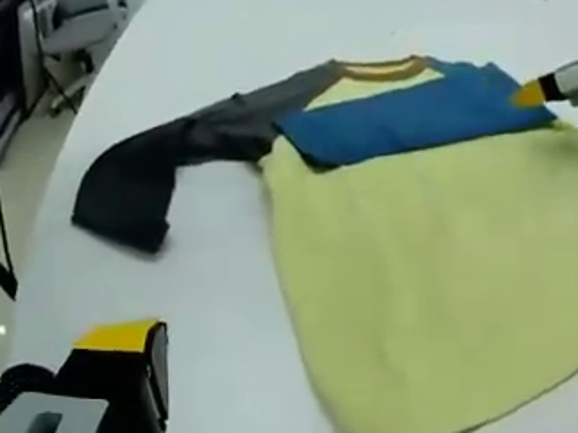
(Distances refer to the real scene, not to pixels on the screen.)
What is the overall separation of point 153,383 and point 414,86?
429mm

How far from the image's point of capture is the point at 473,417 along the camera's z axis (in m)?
0.18

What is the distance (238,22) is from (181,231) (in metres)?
0.48

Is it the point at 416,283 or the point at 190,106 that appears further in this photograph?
the point at 190,106

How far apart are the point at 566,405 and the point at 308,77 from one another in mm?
431

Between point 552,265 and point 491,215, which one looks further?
point 491,215

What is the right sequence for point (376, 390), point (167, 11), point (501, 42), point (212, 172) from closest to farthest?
point (376, 390) → point (212, 172) → point (501, 42) → point (167, 11)

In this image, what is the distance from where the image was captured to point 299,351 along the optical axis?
0.23 m

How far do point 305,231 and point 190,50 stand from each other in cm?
40.5

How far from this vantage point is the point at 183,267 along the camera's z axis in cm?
27.4

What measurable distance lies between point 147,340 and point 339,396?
0.462ft

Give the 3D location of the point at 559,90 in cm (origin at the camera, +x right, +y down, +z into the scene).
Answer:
(26.0, -11.8, 28.6)

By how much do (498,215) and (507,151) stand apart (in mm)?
95

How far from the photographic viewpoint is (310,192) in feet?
1.04

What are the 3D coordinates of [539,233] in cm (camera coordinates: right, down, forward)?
(19.9, 2.0, 26.0)

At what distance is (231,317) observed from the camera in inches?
9.65

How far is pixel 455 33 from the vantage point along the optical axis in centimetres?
56.1

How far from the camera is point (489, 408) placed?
0.590 ft

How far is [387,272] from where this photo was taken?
257 millimetres

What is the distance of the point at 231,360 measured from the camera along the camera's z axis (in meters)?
0.23

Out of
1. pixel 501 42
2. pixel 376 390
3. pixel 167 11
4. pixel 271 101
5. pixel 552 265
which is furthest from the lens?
pixel 167 11

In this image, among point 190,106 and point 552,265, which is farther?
point 190,106

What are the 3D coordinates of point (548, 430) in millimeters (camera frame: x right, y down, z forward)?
(139, 137, 161)
